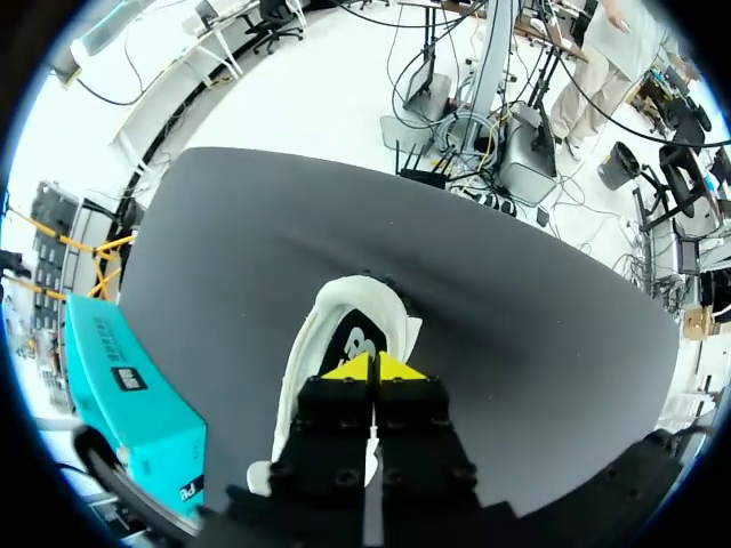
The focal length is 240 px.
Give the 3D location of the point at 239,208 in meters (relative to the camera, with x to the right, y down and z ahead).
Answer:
(-0.187, -0.086, 0.300)

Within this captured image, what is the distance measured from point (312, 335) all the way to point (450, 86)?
126.9cm

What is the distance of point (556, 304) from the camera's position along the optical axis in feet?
0.705

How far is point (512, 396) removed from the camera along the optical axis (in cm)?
20.1

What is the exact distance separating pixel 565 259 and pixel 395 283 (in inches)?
8.53

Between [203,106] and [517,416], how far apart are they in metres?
3.104

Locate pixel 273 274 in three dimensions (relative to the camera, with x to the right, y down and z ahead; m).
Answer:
(-0.113, 0.007, 0.267)

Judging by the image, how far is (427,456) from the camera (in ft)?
0.174

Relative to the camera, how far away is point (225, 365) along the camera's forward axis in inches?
9.82

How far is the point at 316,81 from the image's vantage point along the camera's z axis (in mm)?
1432

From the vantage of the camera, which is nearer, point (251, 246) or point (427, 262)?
point (427, 262)

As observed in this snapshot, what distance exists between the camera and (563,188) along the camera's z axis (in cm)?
99.5

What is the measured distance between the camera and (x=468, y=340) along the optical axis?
0.223 m

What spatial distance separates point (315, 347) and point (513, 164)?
920 millimetres

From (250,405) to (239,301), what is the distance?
0.433ft

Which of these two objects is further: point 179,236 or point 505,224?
point 179,236

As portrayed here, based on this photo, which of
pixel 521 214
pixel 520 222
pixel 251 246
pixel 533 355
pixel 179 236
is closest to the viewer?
pixel 533 355

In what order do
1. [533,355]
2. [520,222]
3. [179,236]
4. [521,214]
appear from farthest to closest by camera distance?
[521,214]
[179,236]
[520,222]
[533,355]

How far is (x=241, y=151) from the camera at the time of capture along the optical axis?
33.2cm

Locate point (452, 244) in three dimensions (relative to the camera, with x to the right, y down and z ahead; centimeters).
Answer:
(8.8, -2.6, 24.7)

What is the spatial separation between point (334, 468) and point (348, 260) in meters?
0.219

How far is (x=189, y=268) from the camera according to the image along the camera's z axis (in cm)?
29.2

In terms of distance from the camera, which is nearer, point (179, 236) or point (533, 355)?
point (533, 355)
